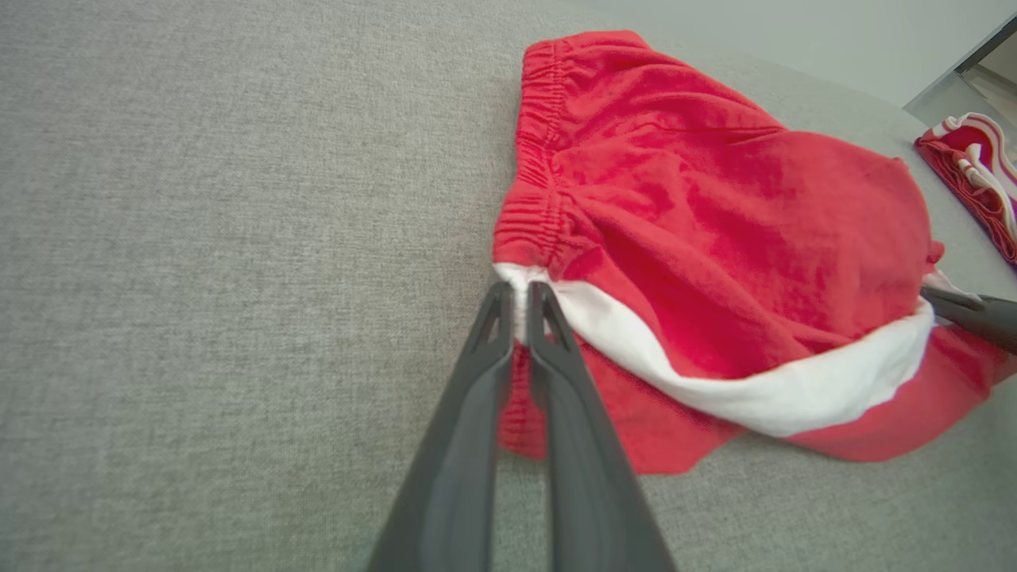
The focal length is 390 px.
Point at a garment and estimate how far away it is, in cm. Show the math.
Position in the image: (718, 231)
Endpoints: (571, 37), (872, 460)
Apparent span = √((872 − 571)² + (460 − 37)²) = 519 px
Real span ≈ 22.7 cm
Depth = focal length × real span / apparent span = 390 × 22.7 / 519 = 17.1 cm
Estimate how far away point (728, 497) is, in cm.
12.9
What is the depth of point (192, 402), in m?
0.098
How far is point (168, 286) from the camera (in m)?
0.109
